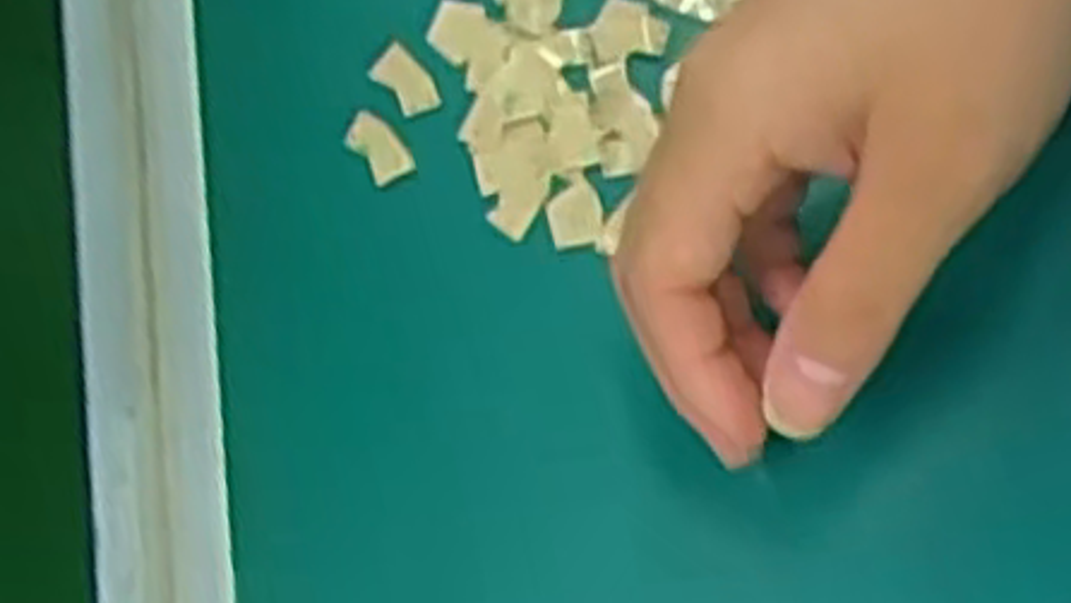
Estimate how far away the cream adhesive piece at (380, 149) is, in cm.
41.2
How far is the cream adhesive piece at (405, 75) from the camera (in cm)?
41.5
